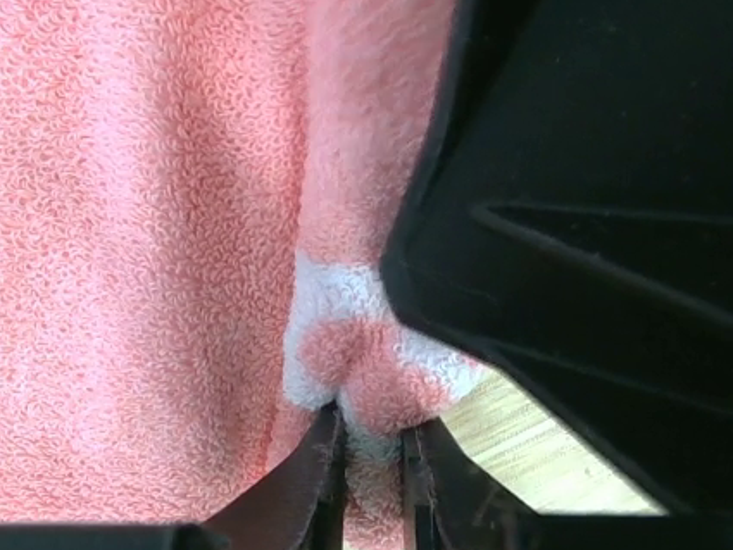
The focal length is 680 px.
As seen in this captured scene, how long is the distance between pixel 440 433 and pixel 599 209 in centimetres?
5.7

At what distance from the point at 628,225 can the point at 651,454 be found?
25mm

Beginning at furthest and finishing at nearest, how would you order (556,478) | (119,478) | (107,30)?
1. (556,478)
2. (119,478)
3. (107,30)

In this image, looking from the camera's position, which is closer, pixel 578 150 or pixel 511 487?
pixel 578 150

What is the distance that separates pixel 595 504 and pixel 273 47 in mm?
133

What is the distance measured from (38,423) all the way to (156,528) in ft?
0.411

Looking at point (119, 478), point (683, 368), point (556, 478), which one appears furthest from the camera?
point (556, 478)

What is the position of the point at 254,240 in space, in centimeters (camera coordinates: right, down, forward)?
(-2.2, -0.7, 13.5)

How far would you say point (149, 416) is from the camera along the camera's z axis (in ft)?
0.461

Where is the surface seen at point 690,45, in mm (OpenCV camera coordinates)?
(29, -21, 61)

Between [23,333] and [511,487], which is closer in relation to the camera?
[23,333]

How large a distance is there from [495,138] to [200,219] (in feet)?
0.223

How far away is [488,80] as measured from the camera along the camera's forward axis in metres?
0.082

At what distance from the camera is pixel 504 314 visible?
9.6 cm

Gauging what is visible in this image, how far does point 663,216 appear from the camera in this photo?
70 millimetres

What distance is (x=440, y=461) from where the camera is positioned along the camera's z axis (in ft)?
0.339

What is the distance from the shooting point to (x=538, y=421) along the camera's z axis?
160 millimetres

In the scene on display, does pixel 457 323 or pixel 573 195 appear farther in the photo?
pixel 457 323

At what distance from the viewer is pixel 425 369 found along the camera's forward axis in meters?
0.120

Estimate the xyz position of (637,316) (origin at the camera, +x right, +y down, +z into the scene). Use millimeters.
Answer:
(31, 5, 77)

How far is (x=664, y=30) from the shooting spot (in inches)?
2.46

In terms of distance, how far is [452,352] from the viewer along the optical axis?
120 millimetres
